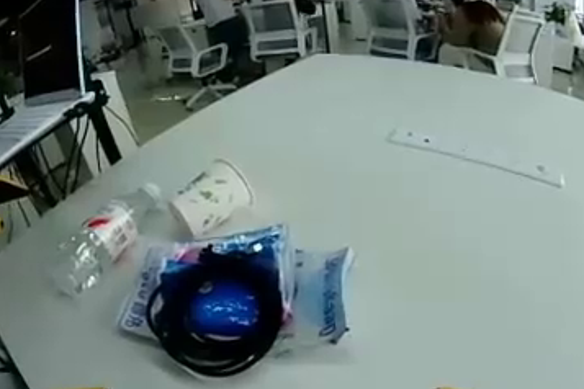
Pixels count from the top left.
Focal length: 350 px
Query: Edge to edge, how wide is the cup?
Result: Roughly 5.9 centimeters.
Query: Compute the real length of the cup.
Result: Probably 8.4 centimeters.
